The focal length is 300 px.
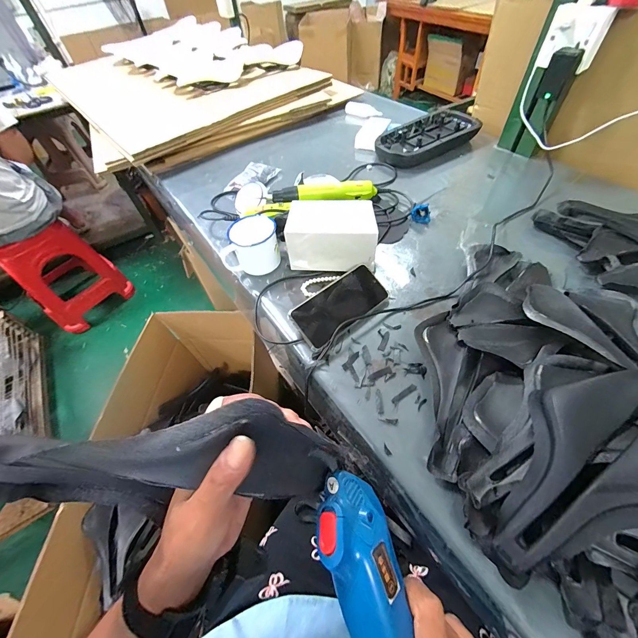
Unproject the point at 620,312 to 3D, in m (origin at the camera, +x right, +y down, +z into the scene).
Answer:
(0.429, -0.009, 0.425)

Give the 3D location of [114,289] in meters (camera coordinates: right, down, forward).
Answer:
(-1.137, -0.162, 1.660)

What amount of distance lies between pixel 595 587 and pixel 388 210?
0.629 m

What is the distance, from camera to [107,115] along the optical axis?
1489 millimetres

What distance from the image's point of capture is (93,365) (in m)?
1.493

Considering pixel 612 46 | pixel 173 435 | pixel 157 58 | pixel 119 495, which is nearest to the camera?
pixel 173 435

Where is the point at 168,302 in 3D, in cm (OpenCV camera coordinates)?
(-83.7, -9.4, 165.9)

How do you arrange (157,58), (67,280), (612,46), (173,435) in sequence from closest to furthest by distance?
1. (173,435)
2. (612,46)
3. (157,58)
4. (67,280)

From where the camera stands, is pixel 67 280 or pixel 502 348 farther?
pixel 67 280

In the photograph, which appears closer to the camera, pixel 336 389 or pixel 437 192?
pixel 336 389

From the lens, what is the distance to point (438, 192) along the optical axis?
710mm

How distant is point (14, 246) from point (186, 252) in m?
0.804

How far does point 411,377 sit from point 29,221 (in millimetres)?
1632

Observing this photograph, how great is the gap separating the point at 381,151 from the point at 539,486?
77.5 cm

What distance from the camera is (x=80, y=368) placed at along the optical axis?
147.5 centimetres

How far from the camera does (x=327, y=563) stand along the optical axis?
18.5 cm

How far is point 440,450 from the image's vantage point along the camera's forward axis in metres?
0.362

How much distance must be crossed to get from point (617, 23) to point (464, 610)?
101.6 cm

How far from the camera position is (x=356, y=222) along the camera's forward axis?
1.662 feet

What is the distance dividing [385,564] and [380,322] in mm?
343

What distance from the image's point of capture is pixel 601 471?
0.280 metres

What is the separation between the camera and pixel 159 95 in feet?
4.703

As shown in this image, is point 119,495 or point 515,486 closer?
point 119,495
